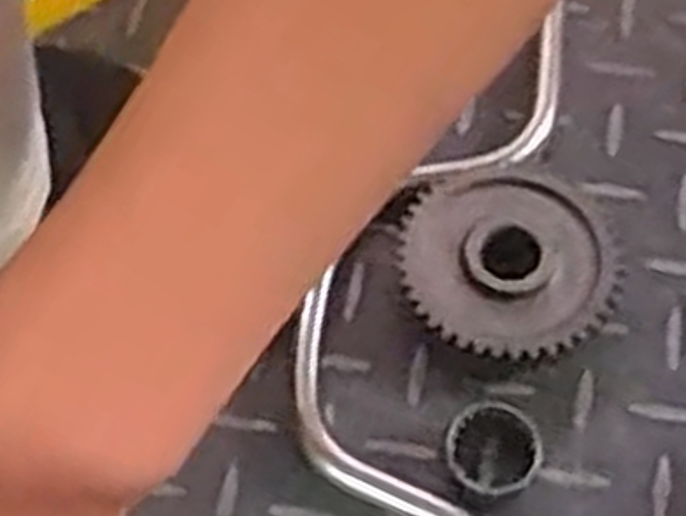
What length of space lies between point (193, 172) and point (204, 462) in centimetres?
20.7

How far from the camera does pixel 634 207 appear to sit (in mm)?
493

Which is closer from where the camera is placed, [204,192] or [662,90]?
[204,192]

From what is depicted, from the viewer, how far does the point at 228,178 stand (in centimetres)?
26.7

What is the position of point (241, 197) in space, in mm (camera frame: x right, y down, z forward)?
(-21, -12, 266)

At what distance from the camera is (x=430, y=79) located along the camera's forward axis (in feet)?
0.852

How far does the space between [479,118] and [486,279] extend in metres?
0.081

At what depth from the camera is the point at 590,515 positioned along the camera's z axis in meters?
0.444

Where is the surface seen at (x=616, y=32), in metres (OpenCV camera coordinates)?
(0.106, -0.088, 0.527)

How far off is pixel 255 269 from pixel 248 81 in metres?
0.038

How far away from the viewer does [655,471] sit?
454mm

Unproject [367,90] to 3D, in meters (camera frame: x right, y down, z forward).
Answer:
(0.005, -0.033, 0.262)

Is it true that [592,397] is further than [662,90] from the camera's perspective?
No

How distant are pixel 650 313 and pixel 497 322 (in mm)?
63

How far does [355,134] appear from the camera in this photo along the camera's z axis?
26.4 cm

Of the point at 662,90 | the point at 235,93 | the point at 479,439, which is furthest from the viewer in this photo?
the point at 662,90

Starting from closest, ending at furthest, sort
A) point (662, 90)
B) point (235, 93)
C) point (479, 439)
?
1. point (235, 93)
2. point (479, 439)
3. point (662, 90)

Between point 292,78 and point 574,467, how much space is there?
0.232 metres

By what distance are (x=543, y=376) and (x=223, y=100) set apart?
227 mm

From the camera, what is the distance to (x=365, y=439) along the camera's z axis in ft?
1.478

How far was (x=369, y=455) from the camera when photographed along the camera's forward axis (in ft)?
1.456

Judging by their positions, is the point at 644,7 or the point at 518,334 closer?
the point at 518,334

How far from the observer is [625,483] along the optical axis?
0.452 m
